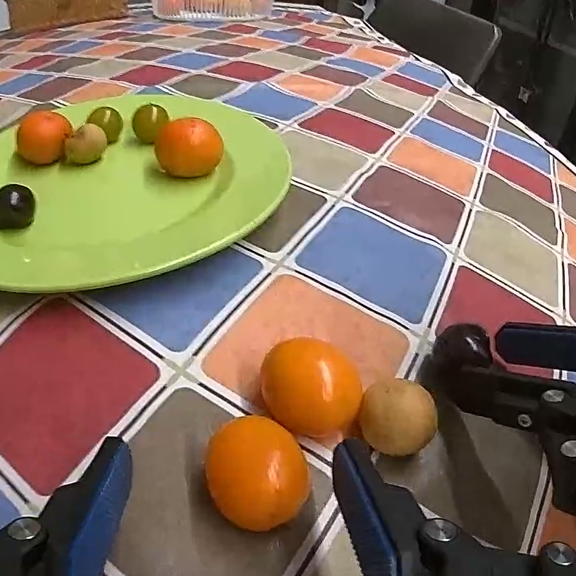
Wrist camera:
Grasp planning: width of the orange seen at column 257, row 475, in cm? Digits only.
2.9
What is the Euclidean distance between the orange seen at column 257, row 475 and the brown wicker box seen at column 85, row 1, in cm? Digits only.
94.3
